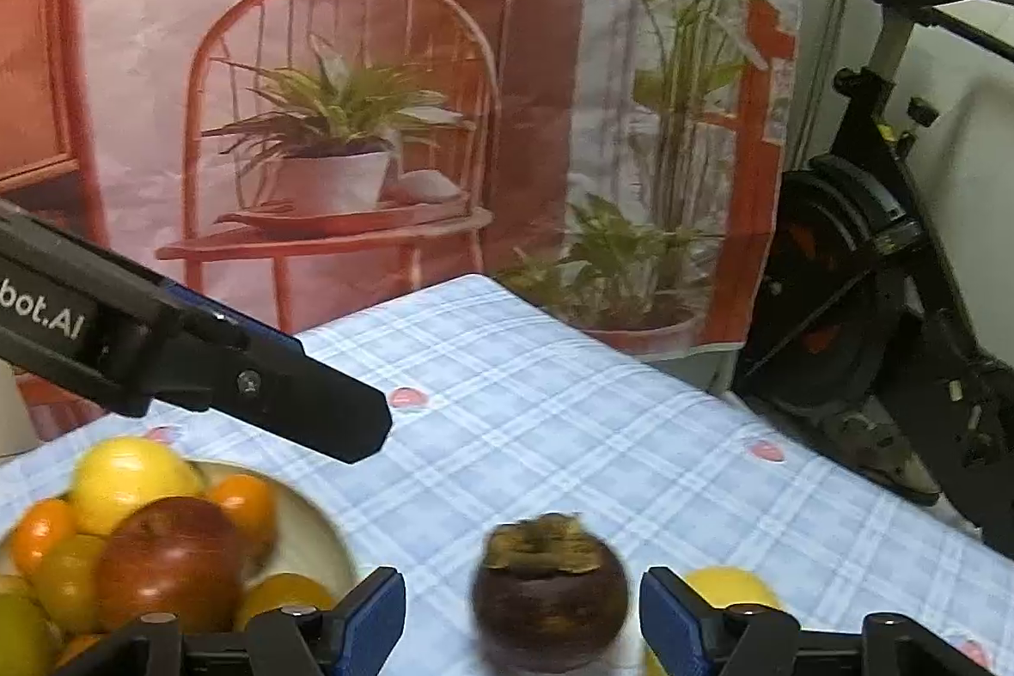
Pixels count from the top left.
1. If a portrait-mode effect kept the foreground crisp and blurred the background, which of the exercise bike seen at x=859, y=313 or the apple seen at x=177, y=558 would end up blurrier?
the exercise bike
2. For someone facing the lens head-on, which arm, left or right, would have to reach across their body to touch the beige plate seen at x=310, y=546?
left
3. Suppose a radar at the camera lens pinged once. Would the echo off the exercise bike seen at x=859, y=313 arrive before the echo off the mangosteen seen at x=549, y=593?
no
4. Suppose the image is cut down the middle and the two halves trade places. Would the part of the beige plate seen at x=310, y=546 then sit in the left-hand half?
no
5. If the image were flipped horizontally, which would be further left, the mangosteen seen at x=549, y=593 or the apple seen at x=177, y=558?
the mangosteen
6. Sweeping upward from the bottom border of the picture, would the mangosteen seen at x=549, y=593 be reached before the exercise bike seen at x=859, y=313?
yes
